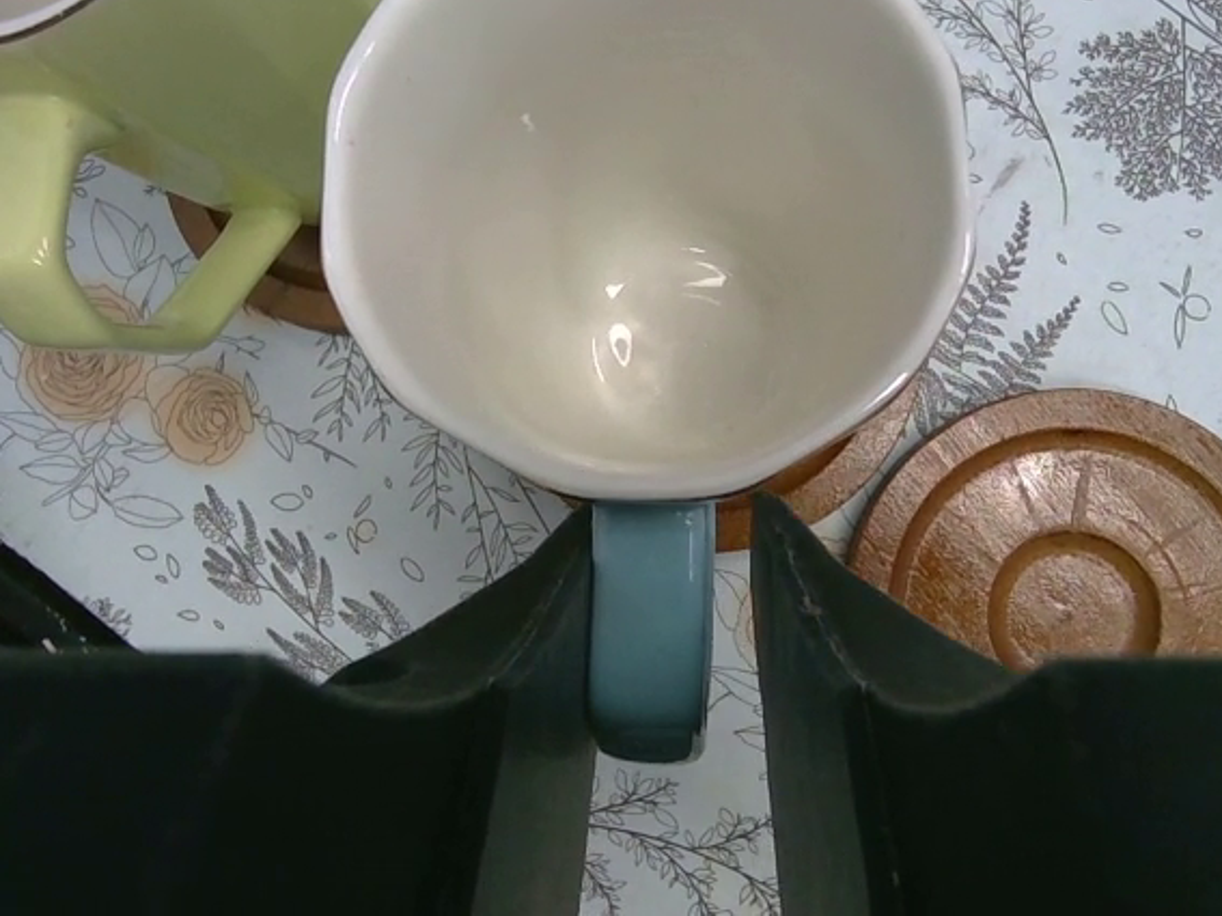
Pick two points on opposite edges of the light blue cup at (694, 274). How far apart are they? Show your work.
Physical size ≈ 7.9 cm
Edge pixels: (444, 426), (961, 114)
Size in pixels = √((961 - 444)² + (426 - 114)²) = 604 px
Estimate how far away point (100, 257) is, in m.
0.240
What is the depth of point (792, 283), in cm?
15.0
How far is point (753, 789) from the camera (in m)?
0.212
